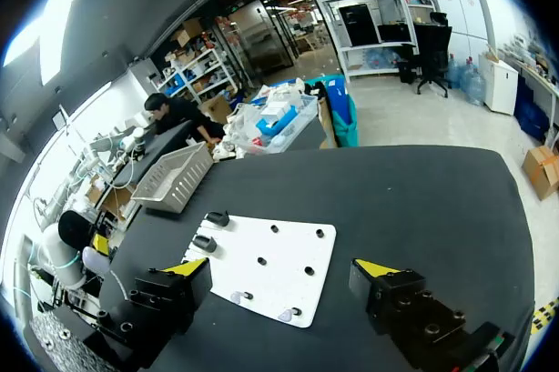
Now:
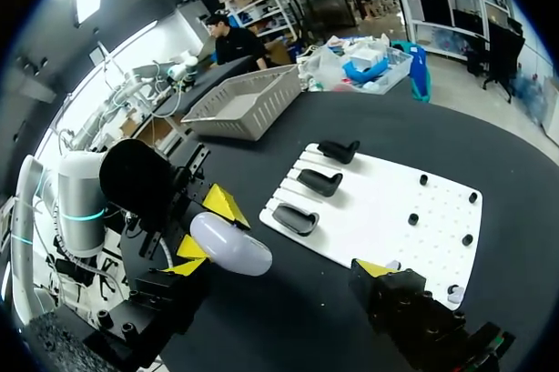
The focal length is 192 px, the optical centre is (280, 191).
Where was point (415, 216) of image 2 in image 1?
[261, 259]
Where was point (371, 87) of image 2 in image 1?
[277, 140]
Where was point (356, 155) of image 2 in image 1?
[231, 218]
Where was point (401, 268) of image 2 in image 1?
[251, 298]
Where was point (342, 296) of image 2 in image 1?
[222, 317]
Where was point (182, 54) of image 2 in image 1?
[136, 116]
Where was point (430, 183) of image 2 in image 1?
[280, 230]
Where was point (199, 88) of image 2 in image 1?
[148, 158]
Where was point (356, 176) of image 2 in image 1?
[230, 234]
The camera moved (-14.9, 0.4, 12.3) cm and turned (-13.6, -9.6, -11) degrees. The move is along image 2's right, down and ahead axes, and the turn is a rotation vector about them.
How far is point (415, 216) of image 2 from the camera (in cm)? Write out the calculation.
Same point in image 1: (261, 259)
Lens distortion: too large to triangulate
Depth by eye ~ 17.9 cm
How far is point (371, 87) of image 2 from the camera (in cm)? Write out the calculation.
Same point in image 1: (277, 140)
Lens distortion: too large to triangulate
Depth by eye ~ 50.8 cm
